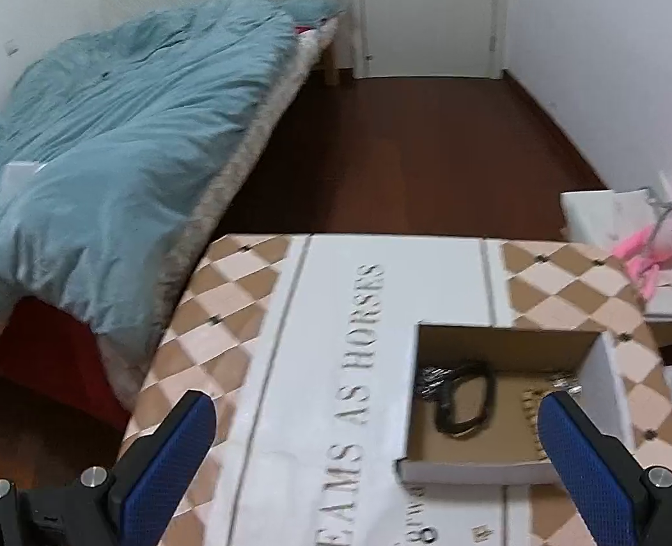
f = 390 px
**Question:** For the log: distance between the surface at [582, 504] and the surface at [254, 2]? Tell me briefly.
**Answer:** Going straight from the surface at [582, 504] to the surface at [254, 2] covers 174.4 cm.

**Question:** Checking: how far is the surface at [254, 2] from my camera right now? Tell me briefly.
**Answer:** The surface at [254, 2] lies at roughly 130.7 cm from the camera.

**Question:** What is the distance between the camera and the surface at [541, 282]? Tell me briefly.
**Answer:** In camera coordinates, the surface at [541, 282] has a depth of 42.3 cm.

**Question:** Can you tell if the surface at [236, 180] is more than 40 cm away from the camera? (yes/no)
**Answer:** Yes

